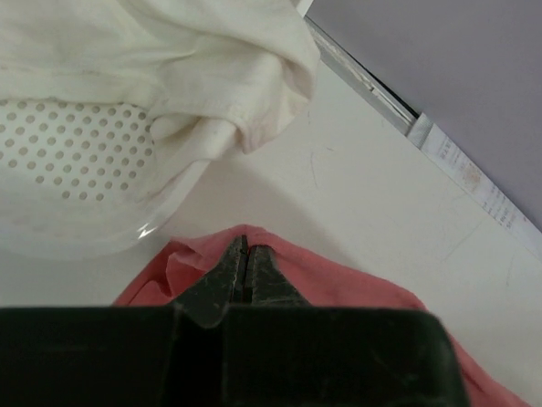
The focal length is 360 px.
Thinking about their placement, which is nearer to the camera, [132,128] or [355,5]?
[132,128]

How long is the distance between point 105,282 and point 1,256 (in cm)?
7.5

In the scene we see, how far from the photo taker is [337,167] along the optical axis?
391 millimetres

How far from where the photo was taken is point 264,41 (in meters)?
0.258

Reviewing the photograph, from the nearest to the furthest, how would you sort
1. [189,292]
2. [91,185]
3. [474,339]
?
[189,292] < [91,185] < [474,339]

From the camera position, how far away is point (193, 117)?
0.268m

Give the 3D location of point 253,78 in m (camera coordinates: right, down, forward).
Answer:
(-0.013, -0.089, 0.258)

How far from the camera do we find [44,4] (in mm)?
255

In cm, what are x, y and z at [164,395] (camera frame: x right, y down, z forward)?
(-1.2, 2.1, 3.9)

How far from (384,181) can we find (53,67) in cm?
34.1

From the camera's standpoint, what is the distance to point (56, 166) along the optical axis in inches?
10.78

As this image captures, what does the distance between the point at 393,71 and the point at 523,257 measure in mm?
322

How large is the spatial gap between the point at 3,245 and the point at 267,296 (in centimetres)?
17.5

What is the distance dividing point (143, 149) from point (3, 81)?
0.107 meters

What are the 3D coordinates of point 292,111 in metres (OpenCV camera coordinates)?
(0.018, -0.079, 0.310)

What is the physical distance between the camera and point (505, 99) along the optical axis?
39.5 centimetres

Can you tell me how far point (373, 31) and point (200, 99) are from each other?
0.819 ft

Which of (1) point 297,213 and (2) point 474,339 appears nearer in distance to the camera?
(1) point 297,213

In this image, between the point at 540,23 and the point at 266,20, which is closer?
the point at 266,20

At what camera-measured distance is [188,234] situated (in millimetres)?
315

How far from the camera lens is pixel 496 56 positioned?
359mm

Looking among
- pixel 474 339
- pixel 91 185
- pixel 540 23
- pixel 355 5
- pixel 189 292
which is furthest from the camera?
pixel 474 339

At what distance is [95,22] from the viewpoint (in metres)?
0.271
